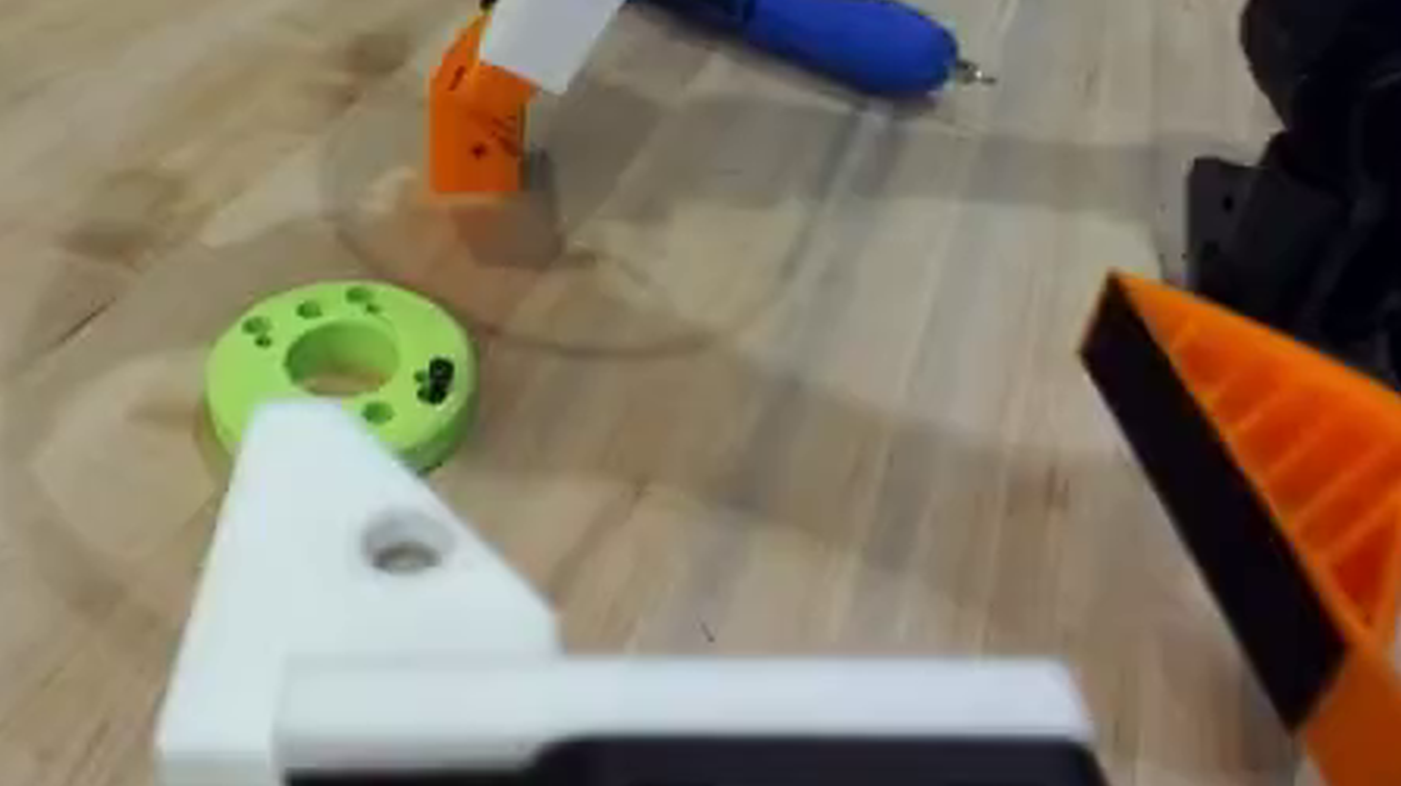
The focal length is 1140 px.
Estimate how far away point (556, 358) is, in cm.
41.5
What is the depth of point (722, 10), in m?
0.617
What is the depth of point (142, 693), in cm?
30.1
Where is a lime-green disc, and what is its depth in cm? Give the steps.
Location: (349, 342)
Edges: (208, 358), (473, 384)
Size in pixels = √((473 - 208)² + (384 - 358)²) = 266 px
Physical size ≈ 8.8 cm
Depth = focal length · physical size / size in pixels = 1140 · 8.8 / 266 = 37.7 cm
